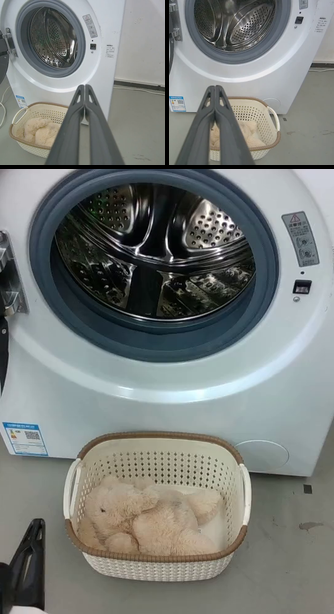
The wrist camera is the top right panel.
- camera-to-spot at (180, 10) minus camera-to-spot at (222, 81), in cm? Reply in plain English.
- Close to -17.1 centimetres.
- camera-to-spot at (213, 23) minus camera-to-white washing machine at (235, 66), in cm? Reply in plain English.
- Close to 21.5 centimetres.
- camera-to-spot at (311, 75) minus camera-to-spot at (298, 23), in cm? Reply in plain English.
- Close to 69.6 centimetres.
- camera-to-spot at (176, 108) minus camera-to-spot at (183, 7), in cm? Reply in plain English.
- Close to 21.9 centimetres.
